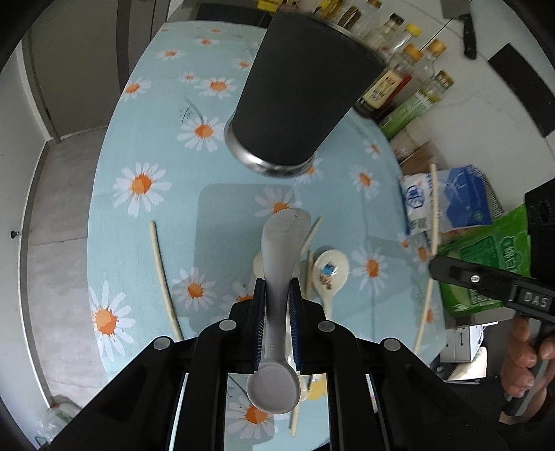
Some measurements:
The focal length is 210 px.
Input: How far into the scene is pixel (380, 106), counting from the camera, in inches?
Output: around 13.5 in
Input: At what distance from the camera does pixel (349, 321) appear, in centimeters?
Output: around 20.9 cm
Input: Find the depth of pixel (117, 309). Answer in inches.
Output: around 5.3 in
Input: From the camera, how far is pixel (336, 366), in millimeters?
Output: around 58 mm
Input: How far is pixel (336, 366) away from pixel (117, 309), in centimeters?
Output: around 17.3 cm
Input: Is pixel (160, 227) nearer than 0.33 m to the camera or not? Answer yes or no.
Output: yes
